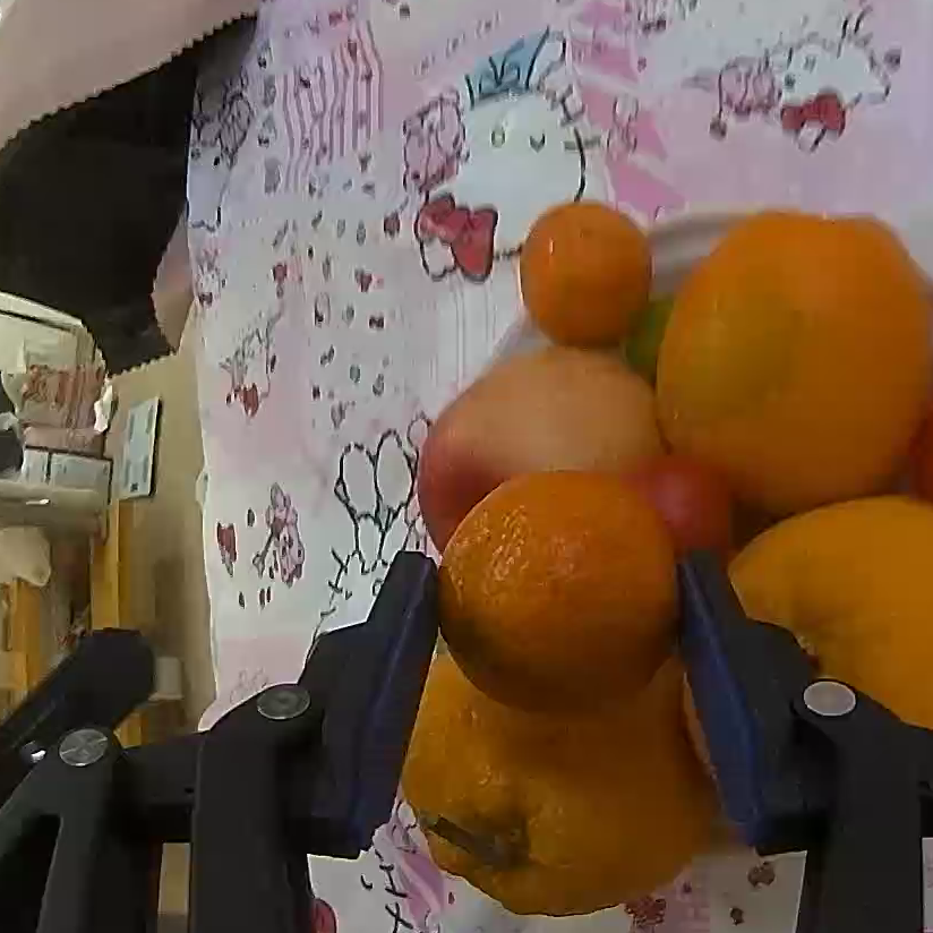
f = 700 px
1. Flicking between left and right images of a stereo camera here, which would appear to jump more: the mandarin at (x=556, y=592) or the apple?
the mandarin
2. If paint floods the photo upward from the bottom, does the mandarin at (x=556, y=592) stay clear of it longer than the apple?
no
